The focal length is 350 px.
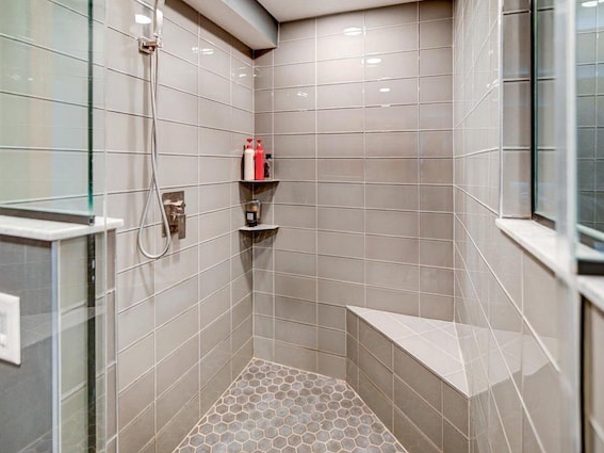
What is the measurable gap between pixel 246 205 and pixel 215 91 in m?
0.75

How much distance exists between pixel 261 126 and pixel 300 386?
5.75 feet

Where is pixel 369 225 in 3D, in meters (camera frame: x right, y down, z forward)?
(0.43, -0.01, 2.26)

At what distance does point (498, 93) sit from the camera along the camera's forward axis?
96 centimetres

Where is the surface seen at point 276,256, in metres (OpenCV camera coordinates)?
(-0.18, 0.21, 2.47)

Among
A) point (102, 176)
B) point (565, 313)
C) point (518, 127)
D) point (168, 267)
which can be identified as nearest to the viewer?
point (565, 313)

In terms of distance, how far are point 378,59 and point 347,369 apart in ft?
6.47

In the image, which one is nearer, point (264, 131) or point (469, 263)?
point (469, 263)

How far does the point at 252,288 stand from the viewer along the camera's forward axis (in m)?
2.54

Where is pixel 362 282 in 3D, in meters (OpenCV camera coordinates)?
(0.40, 0.37, 2.29)

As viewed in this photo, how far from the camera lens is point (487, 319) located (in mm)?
1111

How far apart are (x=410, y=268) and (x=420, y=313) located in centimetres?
29

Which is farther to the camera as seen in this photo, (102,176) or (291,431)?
(291,431)

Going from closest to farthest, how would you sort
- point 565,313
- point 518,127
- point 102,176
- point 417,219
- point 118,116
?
point 565,313
point 102,176
point 518,127
point 118,116
point 417,219

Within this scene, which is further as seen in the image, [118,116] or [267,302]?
[267,302]

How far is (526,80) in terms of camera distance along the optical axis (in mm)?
878

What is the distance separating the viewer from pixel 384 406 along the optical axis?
193 centimetres

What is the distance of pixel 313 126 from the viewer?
91.1 inches

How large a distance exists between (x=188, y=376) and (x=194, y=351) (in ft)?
0.42

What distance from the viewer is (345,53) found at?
222 centimetres

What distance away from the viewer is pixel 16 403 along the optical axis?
0.68 meters

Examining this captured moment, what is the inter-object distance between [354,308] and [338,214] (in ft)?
2.03

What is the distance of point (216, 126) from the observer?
6.72ft
